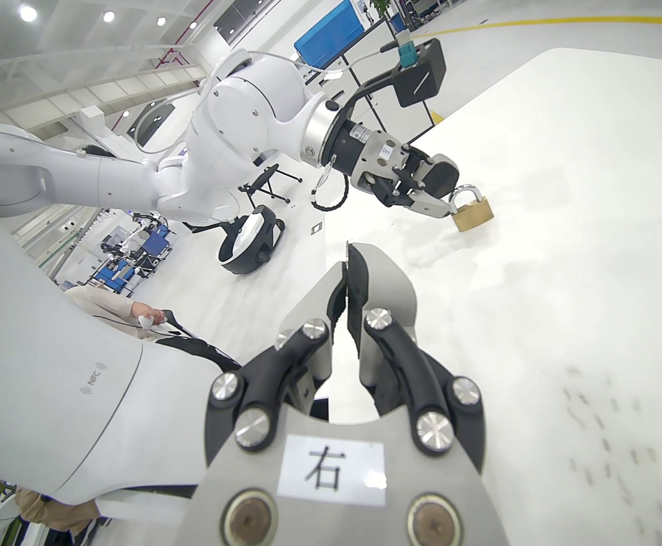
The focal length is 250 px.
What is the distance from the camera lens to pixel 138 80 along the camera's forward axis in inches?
169.31

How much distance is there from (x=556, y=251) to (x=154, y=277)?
19.306 feet

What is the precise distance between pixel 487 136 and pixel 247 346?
1874 millimetres

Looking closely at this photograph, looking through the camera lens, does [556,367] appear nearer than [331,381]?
Yes

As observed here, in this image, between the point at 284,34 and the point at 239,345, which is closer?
the point at 239,345

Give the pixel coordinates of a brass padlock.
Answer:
(473,212)

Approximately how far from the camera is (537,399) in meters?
0.175

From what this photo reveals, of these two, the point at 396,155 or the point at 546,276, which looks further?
the point at 396,155

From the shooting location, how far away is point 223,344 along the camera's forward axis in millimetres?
2075

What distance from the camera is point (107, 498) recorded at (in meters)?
0.260

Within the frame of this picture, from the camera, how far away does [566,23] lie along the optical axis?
1817mm

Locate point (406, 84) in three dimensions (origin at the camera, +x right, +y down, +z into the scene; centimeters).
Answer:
(6.1, -14.9, 20.7)

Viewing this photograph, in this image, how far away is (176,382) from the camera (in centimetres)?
36.0

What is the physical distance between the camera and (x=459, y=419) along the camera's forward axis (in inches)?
2.42

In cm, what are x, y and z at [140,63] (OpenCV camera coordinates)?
(-366.1, -366.3, 426.0)

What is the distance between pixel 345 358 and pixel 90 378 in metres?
0.320

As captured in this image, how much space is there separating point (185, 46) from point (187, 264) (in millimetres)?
4470

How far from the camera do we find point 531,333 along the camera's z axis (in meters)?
0.205
